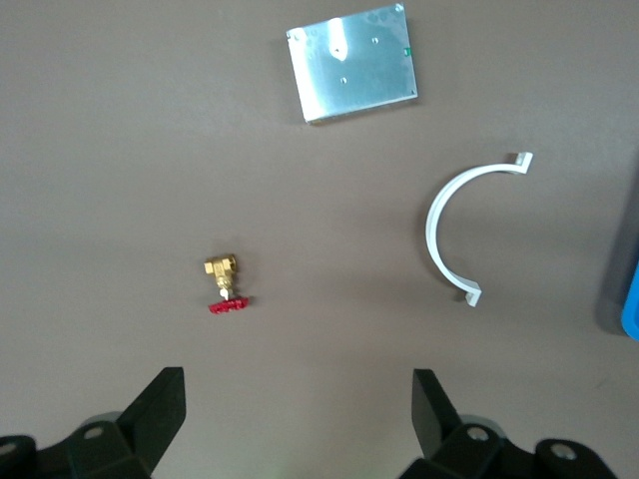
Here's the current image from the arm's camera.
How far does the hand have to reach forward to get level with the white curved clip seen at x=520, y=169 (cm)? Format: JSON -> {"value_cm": 30.5}
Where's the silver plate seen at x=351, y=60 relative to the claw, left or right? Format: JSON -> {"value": "right"}
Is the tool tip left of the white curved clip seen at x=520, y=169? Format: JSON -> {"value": true}
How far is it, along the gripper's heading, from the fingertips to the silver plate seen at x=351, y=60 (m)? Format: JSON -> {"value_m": 0.284}
